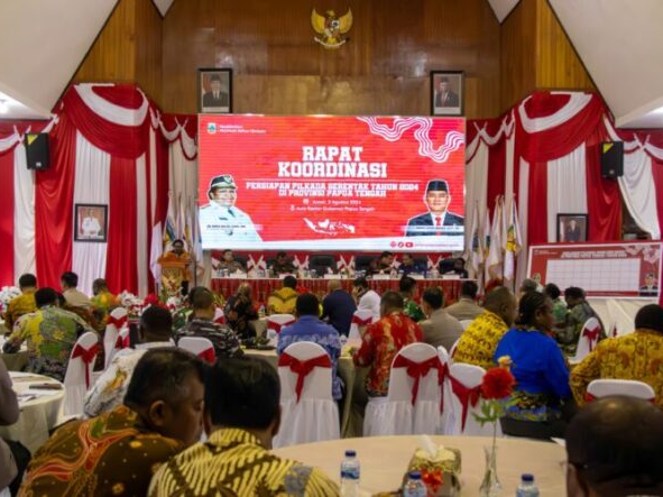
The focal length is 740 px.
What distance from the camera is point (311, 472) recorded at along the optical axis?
4.86ft

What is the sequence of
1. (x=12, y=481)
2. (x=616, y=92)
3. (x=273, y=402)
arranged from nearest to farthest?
1. (x=273, y=402)
2. (x=12, y=481)
3. (x=616, y=92)

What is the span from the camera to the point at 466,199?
1272cm

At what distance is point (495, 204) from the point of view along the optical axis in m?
12.5

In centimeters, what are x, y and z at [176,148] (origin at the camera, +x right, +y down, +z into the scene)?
(-263, -170, 1265)

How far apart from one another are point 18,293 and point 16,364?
4.03m

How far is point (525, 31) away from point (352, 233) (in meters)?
4.23

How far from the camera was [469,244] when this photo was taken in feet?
41.4

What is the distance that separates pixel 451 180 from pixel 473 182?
2.30 ft

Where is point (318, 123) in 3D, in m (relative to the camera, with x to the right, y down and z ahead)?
(-0.22, -2.06, 12.30)

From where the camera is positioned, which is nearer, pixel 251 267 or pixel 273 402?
pixel 273 402

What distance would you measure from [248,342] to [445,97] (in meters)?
8.20

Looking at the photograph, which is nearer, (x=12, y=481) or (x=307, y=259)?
(x=12, y=481)

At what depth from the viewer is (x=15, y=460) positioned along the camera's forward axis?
3111 millimetres

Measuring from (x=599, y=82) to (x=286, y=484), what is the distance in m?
11.0

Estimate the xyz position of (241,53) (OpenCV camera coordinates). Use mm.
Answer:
(-1569, -3414, 12990)

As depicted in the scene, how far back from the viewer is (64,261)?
11.3 metres

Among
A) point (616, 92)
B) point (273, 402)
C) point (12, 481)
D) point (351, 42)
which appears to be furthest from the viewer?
point (351, 42)

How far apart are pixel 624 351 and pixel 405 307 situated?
330 cm

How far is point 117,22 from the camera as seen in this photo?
37.0 ft

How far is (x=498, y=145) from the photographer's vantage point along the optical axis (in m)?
12.7

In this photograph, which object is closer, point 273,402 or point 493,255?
point 273,402

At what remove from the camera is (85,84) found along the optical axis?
1125 cm
